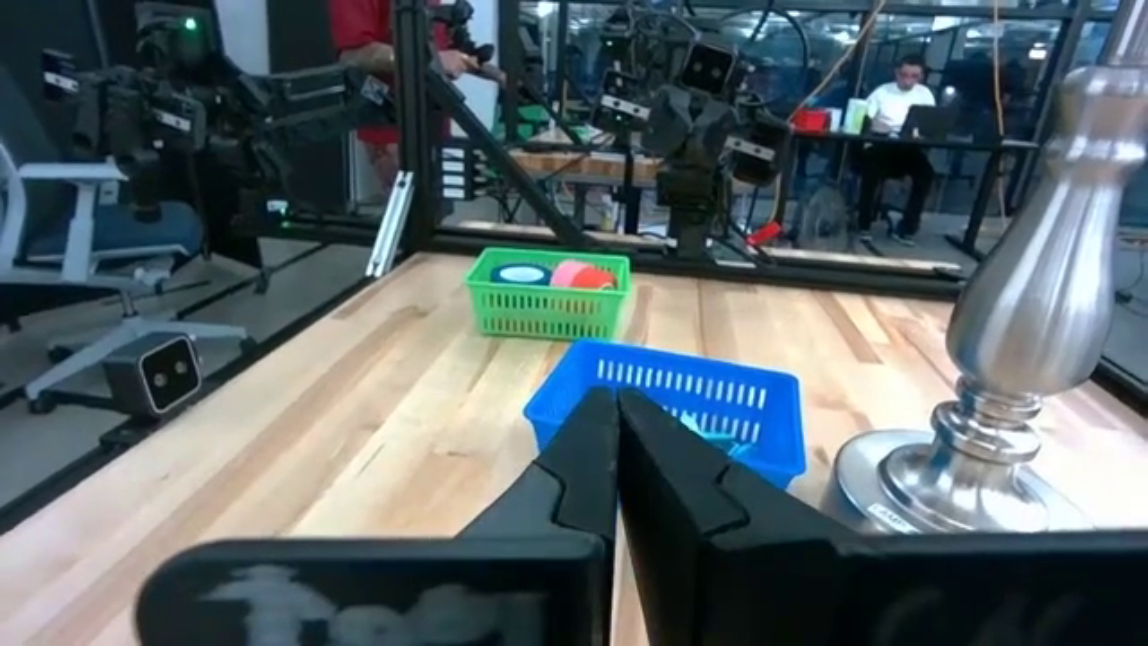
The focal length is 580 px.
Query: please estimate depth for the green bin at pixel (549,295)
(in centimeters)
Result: 54.4 centimeters.
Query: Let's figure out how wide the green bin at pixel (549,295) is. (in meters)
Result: 0.148 meters.
